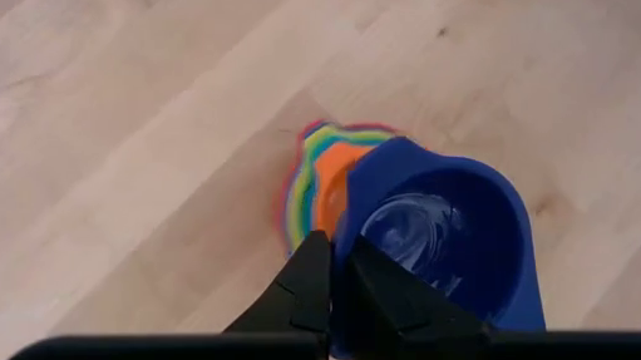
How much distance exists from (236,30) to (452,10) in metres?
0.138

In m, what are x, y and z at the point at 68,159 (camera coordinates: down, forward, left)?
(-0.011, 0.210, 0.136)

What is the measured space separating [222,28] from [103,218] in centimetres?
12.6

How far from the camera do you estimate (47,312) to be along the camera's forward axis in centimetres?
20.3

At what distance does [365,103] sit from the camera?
24.7 centimetres

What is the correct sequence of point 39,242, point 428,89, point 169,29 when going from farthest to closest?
point 428,89, point 169,29, point 39,242

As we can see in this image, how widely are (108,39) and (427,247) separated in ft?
0.666

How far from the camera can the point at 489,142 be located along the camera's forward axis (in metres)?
0.263

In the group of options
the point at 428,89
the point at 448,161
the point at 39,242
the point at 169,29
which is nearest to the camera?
the point at 448,161

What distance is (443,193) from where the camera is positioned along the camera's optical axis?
111 mm

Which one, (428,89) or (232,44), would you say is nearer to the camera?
(232,44)

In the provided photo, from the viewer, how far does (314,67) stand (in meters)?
0.242

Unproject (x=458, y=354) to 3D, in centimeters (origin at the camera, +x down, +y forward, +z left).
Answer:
(1.8, 4.3, -1.4)

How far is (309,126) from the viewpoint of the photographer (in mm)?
239

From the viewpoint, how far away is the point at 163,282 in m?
0.216

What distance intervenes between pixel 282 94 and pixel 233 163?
0.049m

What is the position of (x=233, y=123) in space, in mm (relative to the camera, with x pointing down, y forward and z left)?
(-32, 230, 50)

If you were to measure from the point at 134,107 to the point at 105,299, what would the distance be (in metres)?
0.105

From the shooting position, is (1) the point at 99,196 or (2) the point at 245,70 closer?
(1) the point at 99,196

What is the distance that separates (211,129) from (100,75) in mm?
67

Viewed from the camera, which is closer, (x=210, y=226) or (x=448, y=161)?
(x=448, y=161)

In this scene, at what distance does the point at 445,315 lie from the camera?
0.206 ft

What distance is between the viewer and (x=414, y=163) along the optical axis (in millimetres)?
91
